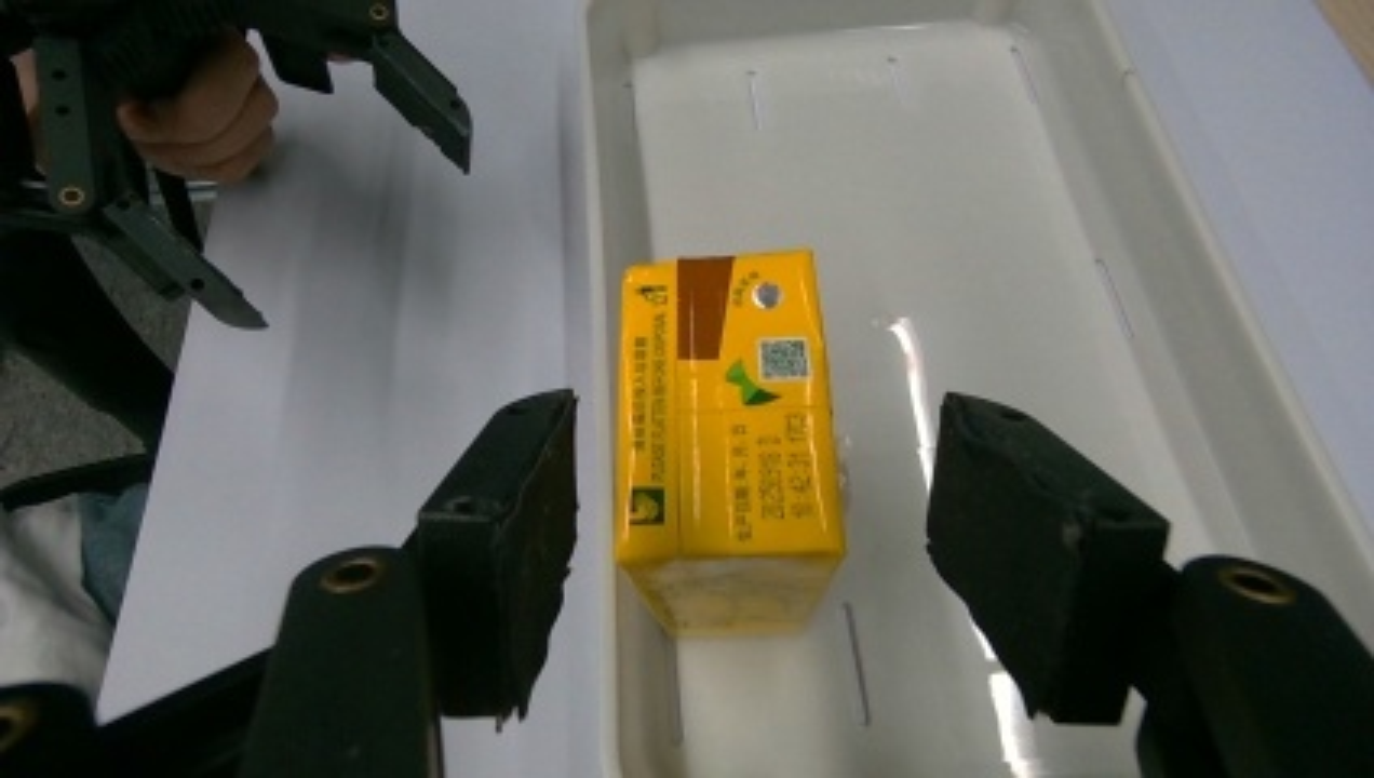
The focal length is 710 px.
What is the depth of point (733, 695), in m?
0.210
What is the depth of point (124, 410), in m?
0.486
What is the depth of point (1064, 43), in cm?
29.5
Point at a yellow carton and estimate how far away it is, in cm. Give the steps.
Position in the image: (727, 481)
Edges: (621, 454), (831, 437)
Span in pixels = sqrt((831 - 621)^2 + (454 - 437)^2) = 211 px
Real span ≈ 3.9 cm
Distance = focal length * real span / span in pixels = 710 * 3.9 / 211 = 13.1 cm
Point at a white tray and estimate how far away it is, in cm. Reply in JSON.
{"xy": [908, 137], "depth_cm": 30.3}
